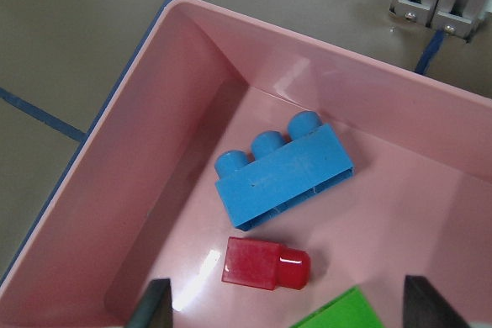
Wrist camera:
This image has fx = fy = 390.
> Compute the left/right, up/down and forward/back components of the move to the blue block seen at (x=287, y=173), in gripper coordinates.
right by 1.0 centimeters / up by 2.5 centimeters / forward by 12.4 centimeters
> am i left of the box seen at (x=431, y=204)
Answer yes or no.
yes
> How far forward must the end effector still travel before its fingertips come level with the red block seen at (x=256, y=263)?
about 10.6 centimeters
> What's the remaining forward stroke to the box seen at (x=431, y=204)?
about 12.7 centimeters
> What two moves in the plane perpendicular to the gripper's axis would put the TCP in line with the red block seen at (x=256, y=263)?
left by 1.2 centimeters / down by 3.5 centimeters
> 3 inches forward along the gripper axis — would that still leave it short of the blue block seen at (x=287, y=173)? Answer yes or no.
yes
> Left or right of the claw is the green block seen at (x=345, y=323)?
right
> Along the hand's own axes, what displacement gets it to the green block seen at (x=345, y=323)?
right by 4.4 centimeters / down by 6.4 centimeters / forward by 8.1 centimeters
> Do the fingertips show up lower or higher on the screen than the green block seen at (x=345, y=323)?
higher
